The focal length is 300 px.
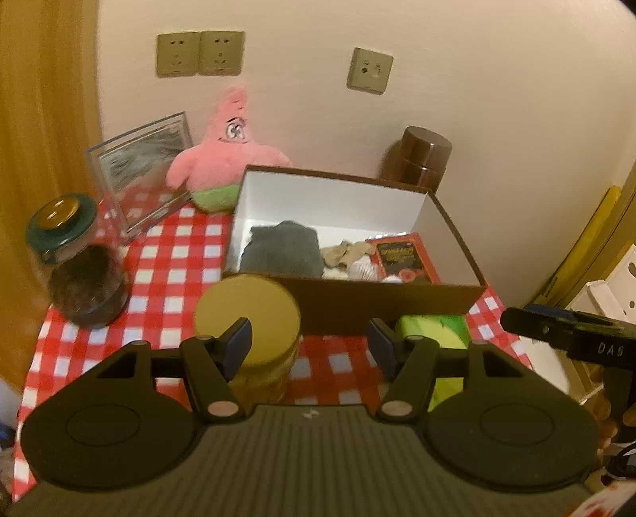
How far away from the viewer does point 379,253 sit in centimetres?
53.0

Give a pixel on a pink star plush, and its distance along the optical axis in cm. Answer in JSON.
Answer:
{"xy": [224, 159], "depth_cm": 47.2}

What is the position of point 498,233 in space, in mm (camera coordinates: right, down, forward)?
(685, -65, 927)

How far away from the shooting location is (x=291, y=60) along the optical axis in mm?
484

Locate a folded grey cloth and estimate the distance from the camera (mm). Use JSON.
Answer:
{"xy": [284, 250], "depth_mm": 435}

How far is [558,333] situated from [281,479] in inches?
7.99

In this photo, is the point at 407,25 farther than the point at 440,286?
Yes

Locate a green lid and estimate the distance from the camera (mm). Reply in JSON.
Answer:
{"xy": [81, 224], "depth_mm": 252}

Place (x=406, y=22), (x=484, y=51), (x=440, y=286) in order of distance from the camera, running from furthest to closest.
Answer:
(x=484, y=51) > (x=406, y=22) > (x=440, y=286)

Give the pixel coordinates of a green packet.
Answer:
(433, 330)

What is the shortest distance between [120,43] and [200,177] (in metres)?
0.341

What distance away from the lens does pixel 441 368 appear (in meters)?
0.090

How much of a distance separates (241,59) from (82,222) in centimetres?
41.0

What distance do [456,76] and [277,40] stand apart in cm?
40.6

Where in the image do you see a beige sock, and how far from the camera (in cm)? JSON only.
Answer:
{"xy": [342, 250], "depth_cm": 48.8}

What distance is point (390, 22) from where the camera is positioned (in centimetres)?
44.5

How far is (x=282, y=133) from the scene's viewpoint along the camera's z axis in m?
0.588

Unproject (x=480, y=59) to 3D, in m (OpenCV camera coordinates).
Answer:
(0.402, -0.454, 0.504)

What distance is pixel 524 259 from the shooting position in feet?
3.574

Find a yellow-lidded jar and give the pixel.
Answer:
[246, 314]

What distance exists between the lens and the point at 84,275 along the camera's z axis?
0.879 feet

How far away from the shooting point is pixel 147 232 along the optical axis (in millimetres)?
485

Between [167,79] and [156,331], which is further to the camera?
[167,79]
